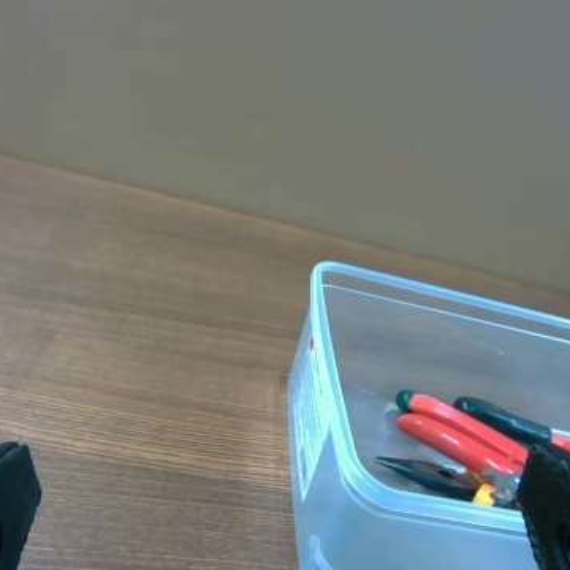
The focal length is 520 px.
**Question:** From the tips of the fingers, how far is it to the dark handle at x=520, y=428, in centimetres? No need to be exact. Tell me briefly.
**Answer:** Estimated at 33 cm.

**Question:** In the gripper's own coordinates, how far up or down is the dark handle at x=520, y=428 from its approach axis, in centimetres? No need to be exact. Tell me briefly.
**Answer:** Shift 18 cm down.

